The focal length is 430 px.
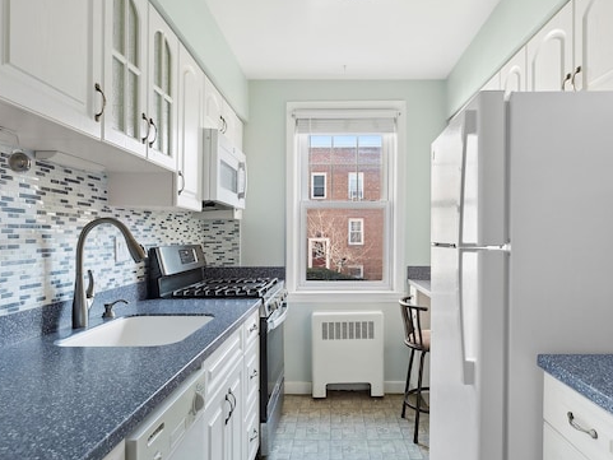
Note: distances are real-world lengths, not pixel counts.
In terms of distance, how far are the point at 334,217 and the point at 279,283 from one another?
0.82 metres

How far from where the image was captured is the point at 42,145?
4.61ft

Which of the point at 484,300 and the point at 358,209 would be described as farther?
the point at 358,209

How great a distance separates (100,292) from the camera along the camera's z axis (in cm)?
190

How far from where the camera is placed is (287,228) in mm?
3426

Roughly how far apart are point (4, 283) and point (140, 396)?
27.6 inches

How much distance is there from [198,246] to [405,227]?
158 centimetres

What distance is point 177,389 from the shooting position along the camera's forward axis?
3.68 ft

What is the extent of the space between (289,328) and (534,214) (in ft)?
8.01

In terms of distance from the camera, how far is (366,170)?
11.5ft

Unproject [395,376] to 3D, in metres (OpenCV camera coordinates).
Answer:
(0.71, 1.16, 3.39)

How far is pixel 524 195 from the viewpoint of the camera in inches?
50.2

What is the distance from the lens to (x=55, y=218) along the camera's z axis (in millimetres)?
1585

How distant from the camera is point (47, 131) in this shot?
1.19 meters

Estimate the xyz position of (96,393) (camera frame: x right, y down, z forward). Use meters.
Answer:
(-0.44, 0.35, 0.94)

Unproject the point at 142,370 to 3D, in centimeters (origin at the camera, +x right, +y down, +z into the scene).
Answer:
(-41, 35, 109)

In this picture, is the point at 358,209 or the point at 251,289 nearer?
the point at 251,289

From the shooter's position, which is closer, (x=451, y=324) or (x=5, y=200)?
(x=5, y=200)

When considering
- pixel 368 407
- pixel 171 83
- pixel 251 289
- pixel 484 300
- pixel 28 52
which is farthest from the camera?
pixel 368 407

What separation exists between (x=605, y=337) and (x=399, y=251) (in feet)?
7.03

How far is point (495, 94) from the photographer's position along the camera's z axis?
130cm

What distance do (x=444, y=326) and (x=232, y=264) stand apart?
6.61 ft

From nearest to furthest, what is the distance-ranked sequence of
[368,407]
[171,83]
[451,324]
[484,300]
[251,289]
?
[484,300] → [451,324] → [171,83] → [251,289] → [368,407]
